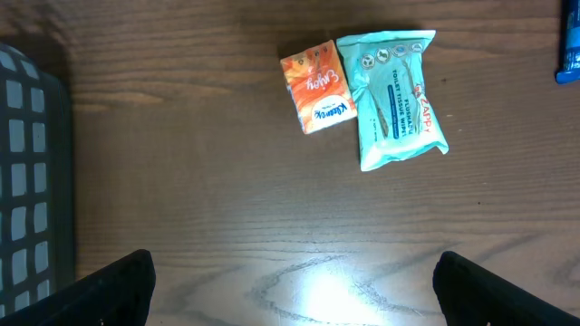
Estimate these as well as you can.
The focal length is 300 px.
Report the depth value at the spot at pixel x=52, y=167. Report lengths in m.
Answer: Depth: 0.283 metres.
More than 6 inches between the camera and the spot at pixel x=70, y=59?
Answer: Yes
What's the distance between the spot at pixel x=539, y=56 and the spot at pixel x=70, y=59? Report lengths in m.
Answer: My estimate is 0.487 metres.
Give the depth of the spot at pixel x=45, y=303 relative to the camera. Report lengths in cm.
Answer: About 6.4 centimetres.
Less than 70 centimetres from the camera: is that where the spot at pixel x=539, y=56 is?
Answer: Yes
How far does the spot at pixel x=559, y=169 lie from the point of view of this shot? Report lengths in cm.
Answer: Somewhere near 28.9 centimetres.
